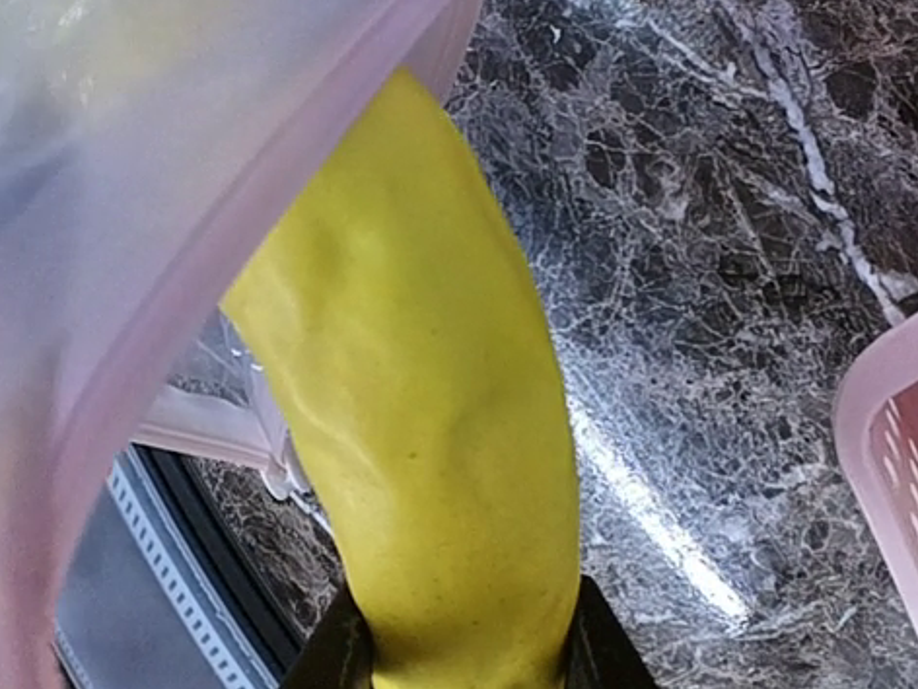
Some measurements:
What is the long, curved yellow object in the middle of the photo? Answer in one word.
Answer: Banana
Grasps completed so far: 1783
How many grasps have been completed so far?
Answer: 1783 grasps
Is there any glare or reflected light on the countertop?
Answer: Yes, a bright streak of reflected light runs across the dark surface.
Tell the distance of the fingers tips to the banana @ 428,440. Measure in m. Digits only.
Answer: 0.047
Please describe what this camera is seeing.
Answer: A yellow fruit is at the gripper's dark fingers, above a dark marbled surface with pale veins. A translucent pinkish piece of plastic covers much of the left side, and part of a pink container shows at the right edge. A grey object with a dotted border is in the lower left.
